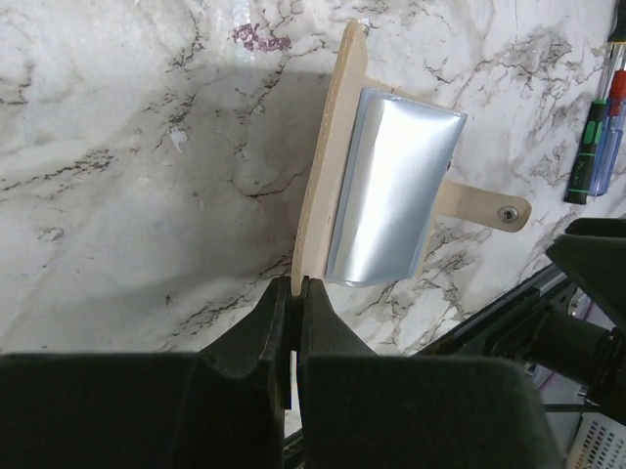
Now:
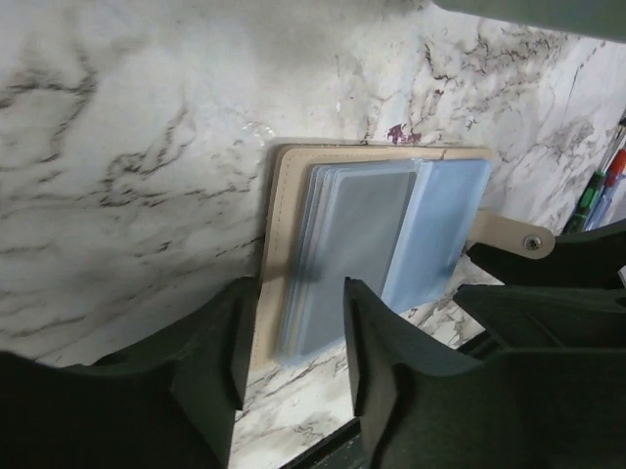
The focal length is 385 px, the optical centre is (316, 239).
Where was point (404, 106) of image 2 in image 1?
[246, 1]
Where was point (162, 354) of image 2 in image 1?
on the gripper
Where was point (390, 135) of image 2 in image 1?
[238, 38]
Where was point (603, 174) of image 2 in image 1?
[603, 102]
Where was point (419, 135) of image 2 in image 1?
[286, 40]
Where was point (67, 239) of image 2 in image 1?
out of view
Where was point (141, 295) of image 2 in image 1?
out of view
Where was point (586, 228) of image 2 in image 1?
[599, 170]
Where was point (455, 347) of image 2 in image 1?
[455, 322]
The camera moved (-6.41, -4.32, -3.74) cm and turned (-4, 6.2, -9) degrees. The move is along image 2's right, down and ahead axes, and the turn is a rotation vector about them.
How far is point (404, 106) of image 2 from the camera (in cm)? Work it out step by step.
In image 1: (246, 1)
Lens distortion: small
Without the rotation = (246, 1) rotated by (4, -6.2, 9) degrees = (241, -56)
Disparity in x = 241 − 404 = -163 px
Pixels from centre = 241 − 316 = -75 px
Depth = (focal length × move right − pixels from centre × move ahead) / disparity = (385 × (-6.41) − (-75) × (-3.74)) / (-163) = (-2467.85 − 280.5) / (-163) = -2748.35 / (-163) = 16.9 cm
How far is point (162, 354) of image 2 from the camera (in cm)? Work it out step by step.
In image 1: it moves with the camera, so can't triangulate
Depth by eye ≈ 7.6 cm
